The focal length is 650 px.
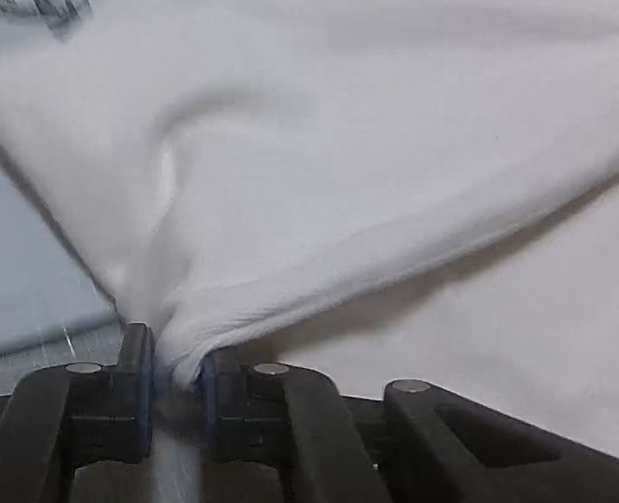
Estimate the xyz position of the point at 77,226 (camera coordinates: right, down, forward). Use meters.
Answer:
(-0.066, -0.007, 0.176)

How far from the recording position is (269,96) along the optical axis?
7.84 inches

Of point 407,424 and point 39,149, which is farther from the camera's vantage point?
point 39,149

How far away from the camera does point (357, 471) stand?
0.256ft

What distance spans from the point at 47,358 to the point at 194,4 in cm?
13.9

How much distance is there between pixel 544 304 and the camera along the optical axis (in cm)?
18.5

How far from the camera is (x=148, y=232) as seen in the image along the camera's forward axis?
17.2 cm

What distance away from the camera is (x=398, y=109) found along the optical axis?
0.679 feet

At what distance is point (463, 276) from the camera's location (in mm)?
183

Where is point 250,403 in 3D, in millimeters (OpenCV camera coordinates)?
(-9, 26, 108)

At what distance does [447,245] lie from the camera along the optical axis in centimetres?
17.6

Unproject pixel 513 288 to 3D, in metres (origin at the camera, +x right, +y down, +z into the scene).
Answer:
(0.062, 0.012, 0.186)

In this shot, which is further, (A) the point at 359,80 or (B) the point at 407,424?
(A) the point at 359,80

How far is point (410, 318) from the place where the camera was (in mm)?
175

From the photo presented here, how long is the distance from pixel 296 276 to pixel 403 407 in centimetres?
6.8

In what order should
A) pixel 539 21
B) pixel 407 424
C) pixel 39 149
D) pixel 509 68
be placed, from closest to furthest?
pixel 407 424, pixel 39 149, pixel 509 68, pixel 539 21

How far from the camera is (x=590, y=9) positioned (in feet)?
0.914

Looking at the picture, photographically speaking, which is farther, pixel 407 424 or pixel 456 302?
pixel 456 302

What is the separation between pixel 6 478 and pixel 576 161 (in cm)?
19.2

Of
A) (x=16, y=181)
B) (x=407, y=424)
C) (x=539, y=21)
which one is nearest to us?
(x=407, y=424)

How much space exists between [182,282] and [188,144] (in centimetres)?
4.7

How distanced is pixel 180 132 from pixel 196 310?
6.3 cm
